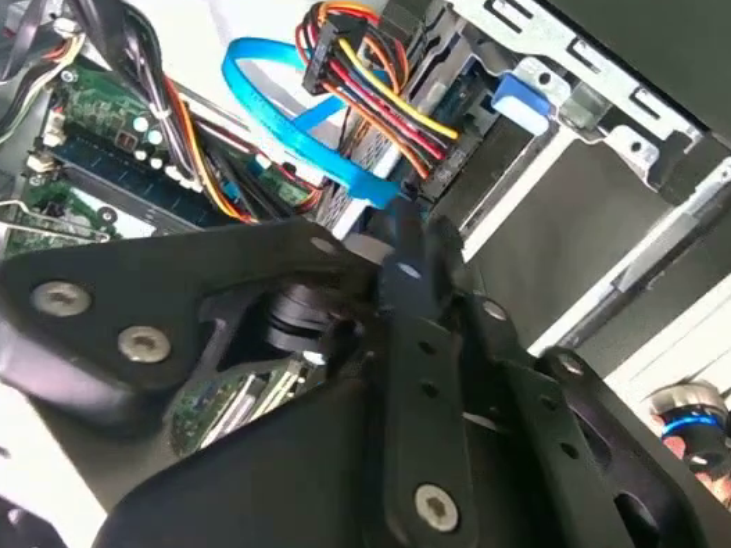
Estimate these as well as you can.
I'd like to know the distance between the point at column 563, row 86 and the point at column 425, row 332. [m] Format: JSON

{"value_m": 0.093}

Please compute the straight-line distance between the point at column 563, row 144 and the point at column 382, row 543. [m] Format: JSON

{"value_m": 0.137}

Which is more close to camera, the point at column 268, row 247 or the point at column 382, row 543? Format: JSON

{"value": "point at column 382, row 543"}

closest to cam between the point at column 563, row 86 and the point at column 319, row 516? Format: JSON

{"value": "point at column 319, row 516"}

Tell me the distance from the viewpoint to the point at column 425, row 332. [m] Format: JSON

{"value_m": 0.098}

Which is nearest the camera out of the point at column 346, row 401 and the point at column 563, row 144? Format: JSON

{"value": "point at column 346, row 401"}

